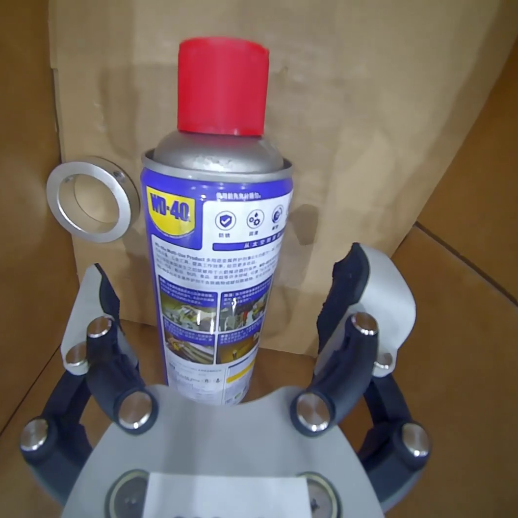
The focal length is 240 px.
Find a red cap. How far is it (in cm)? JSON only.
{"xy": [223, 74], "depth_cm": 6.1}
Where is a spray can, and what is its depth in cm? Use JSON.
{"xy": [216, 186], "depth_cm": 6.3}
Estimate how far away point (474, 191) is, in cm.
10.4
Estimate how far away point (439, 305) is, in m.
0.114
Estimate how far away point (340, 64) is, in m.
0.102
